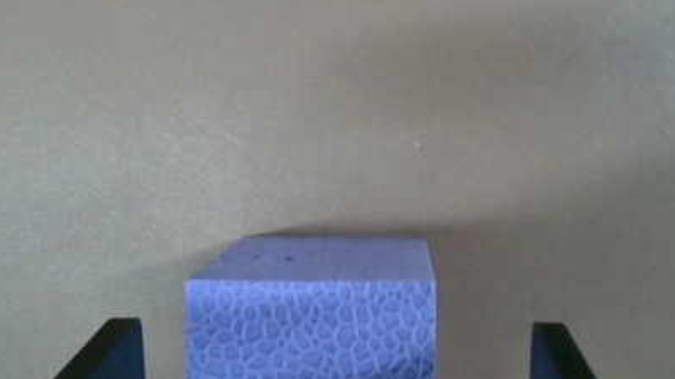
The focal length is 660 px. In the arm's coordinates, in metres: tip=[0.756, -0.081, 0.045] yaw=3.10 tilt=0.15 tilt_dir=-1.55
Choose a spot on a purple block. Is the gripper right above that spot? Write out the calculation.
Purple block: at (310, 330)
Spot straight below the gripper: (336, 358)
Gap right in the image ≈ -0.005 m
Gap up in the image ≈ 0.010 m
Image right, in the arm's axes = (cos(yaw), sin(yaw)) = (cos(3.10), sin(3.10)) = (-0.999, 0.042)
Image up, in the arm's axes = (-sin(yaw), cos(yaw)) = (-0.042, -0.999)
Move = gap right * image right + gap up * image up = -0.005 * (-0.999, 0.042) + 0.010 * (-0.042, -0.999) = (0.005, -0.010) m
Goal = tip + move = (0.756, -0.081) + (0.005, -0.010) = (0.761, -0.091) m
Length of the move = sqrt(0.005^2 + (-0.010)^2) = 0.011 m
Lined up (within 0.02 m)? 0.011 < 0.02, so yes
